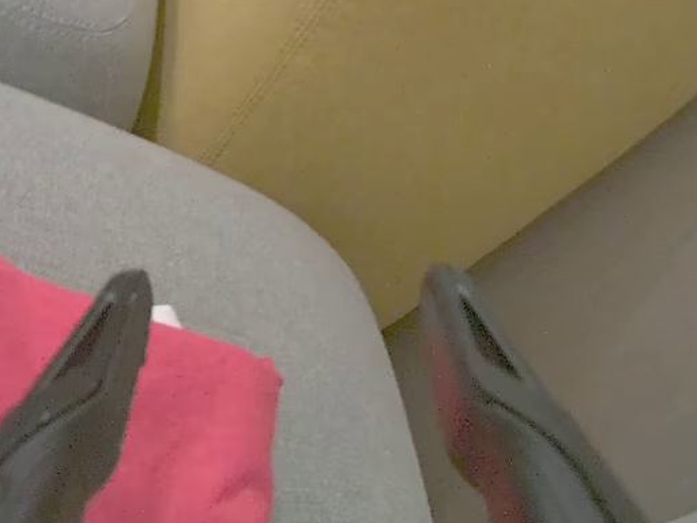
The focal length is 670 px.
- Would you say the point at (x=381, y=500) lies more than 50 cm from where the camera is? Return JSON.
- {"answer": false}
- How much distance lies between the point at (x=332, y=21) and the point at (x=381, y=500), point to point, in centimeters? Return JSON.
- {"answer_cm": 28.3}
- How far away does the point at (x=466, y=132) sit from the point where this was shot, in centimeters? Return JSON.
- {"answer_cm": 48.0}
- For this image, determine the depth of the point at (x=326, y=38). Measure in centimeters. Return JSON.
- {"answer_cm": 42.7}
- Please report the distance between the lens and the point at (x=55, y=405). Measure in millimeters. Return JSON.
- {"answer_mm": 81}
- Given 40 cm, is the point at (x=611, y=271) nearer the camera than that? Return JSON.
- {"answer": false}
